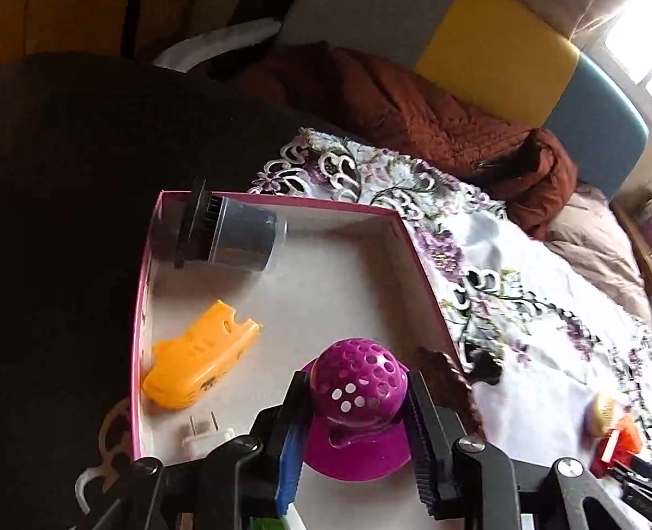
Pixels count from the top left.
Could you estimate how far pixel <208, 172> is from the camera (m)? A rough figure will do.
Somewhere near 0.28 m.
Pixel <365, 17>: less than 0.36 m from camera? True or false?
false
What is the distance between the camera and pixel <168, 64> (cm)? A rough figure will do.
Roughly 46 cm from the viewpoint.
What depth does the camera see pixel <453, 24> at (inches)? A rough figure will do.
Pixel <453, 24> sits about 26 in away.
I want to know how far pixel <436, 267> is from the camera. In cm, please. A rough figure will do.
I'd say 29 cm.
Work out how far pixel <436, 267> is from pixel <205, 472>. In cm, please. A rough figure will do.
Somewhere around 26 cm.
